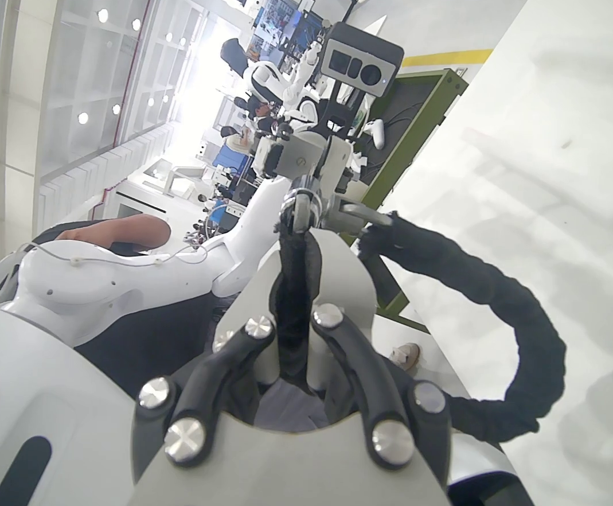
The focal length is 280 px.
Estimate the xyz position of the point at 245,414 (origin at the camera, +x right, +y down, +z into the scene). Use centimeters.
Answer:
(-1.8, 4.8, 7.9)

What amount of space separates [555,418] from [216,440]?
334 millimetres

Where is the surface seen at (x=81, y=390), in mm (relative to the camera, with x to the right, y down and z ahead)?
(-190, 117, 212)

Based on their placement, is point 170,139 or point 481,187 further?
point 170,139

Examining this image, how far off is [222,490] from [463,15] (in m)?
3.018

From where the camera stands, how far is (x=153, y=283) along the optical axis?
1.312ft

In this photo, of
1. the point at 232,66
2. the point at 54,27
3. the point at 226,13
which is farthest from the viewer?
the point at 226,13

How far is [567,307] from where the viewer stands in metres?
0.271

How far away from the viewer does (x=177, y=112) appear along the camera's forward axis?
597.2 cm

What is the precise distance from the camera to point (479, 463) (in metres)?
0.671

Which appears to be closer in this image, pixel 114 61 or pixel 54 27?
pixel 54 27

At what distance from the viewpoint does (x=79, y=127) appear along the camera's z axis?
14.702ft

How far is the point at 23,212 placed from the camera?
385.5 centimetres

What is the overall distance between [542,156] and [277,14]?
5.770 m

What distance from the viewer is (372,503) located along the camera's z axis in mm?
50

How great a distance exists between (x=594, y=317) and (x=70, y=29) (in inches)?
233.49

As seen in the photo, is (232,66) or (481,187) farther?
(232,66)

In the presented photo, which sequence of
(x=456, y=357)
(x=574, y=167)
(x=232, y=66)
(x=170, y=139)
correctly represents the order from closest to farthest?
(x=574, y=167) < (x=456, y=357) < (x=232, y=66) < (x=170, y=139)

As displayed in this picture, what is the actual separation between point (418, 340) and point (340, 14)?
234.07 inches

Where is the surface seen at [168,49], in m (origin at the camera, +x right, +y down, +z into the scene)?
(-2.866, -4.253, 5.425)

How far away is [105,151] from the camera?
529.8 cm

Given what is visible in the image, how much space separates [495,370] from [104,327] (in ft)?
1.638

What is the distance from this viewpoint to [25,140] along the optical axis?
3504 millimetres
